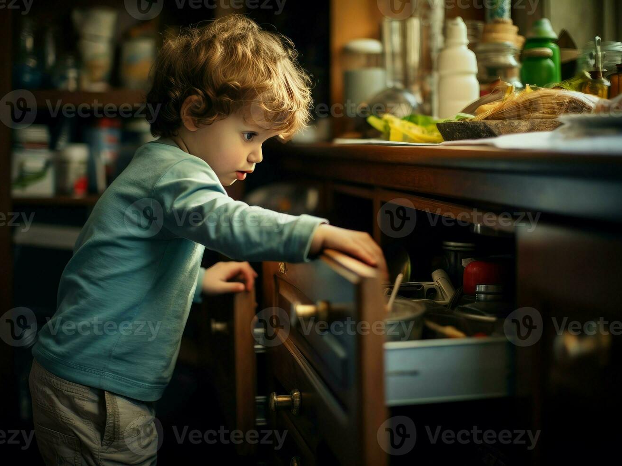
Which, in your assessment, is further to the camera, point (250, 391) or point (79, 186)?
point (79, 186)

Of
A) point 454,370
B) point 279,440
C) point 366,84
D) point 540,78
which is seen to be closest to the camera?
point 454,370

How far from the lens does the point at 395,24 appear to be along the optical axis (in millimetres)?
1740

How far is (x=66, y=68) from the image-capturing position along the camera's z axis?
71.6 inches

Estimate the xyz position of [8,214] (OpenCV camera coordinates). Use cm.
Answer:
(-85, -5, 172)

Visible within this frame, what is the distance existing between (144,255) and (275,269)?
0.21 m

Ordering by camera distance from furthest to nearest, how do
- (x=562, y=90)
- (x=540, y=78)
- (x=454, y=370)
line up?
(x=540, y=78) → (x=562, y=90) → (x=454, y=370)

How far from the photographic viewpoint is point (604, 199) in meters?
0.53

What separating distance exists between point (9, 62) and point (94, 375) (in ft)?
3.63

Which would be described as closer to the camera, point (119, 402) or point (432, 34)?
point (119, 402)

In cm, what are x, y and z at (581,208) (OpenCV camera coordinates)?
(24, -2, 56)

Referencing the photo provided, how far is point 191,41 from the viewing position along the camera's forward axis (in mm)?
1103

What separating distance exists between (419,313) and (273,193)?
1198 millimetres

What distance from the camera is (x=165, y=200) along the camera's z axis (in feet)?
2.90

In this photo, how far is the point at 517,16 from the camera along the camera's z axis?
66.2 inches

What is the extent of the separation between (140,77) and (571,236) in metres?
1.56

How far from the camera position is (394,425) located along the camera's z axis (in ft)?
2.58

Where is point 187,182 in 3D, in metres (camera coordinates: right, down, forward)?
(-0.17, -0.07, 0.86)

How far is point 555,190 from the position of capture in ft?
1.91

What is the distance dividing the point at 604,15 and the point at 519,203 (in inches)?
42.4

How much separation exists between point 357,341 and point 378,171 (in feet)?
1.79

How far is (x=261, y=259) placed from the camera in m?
0.77
